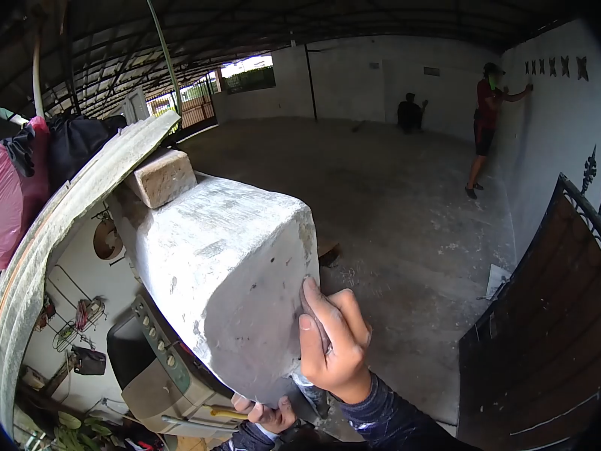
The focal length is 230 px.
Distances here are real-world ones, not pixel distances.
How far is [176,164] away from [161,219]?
0.187ft

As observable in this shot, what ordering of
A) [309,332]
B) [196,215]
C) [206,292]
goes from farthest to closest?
1. [309,332]
2. [196,215]
3. [206,292]

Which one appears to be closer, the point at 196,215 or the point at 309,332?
the point at 196,215

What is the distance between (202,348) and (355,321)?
0.471 feet

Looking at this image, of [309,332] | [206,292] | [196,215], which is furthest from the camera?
[309,332]

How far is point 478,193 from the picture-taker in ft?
7.889

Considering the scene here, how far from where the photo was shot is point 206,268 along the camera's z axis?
0.444 ft

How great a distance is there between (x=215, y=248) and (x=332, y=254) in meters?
1.851

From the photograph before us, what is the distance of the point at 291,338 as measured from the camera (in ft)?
0.762

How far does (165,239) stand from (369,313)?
5.285ft

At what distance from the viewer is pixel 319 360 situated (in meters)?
0.199

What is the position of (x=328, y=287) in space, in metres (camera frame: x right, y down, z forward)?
(0.217, 0.472, 1.705)

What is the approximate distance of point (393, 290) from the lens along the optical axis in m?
1.607

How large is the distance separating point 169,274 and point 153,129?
179mm

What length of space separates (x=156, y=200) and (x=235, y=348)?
156 millimetres

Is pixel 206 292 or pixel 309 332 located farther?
pixel 309 332

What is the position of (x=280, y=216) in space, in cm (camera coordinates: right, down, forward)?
(-1.4, -0.6, 16.6)

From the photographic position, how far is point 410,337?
137.6cm

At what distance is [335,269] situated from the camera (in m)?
1.826

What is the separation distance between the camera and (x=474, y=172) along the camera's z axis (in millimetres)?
2300

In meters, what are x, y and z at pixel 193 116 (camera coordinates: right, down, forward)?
(-3.712, -3.831, 6.798)

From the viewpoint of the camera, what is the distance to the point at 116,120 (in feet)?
1.396
